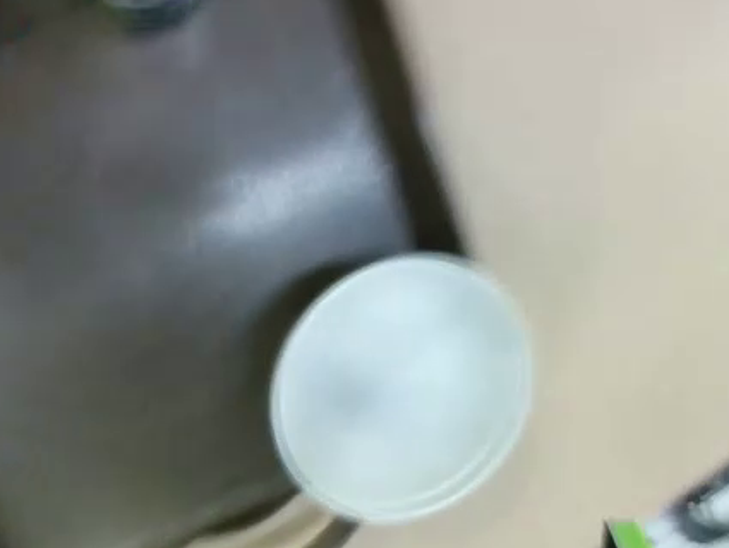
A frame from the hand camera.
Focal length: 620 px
<question>Can you measure pixel (x=21, y=462) to pixel (x=688, y=222) (meters)? No need to be exact. Format: JSON</question>
<answer>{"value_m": 0.39}</answer>
<question>Which sits in front relative to the camera, pixel (x=7, y=79) or pixel (x=664, y=93)? Format: JSON</question>
<answer>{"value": "pixel (x=7, y=79)"}</answer>
<question>Guess how far pixel (x=635, y=478) is from the lens. Report lengths in meters. No need to be exact. Format: JSON</question>
<answer>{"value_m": 0.36}</answer>
<question>pixel (x=251, y=378) further than 0.19 metres from cam
Format: JSON</question>
<answer>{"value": true}</answer>
<question>Is it pixel (x=688, y=222) or pixel (x=21, y=462) that's closer to the camera? Format: JSON</question>
<answer>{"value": "pixel (x=21, y=462)"}</answer>
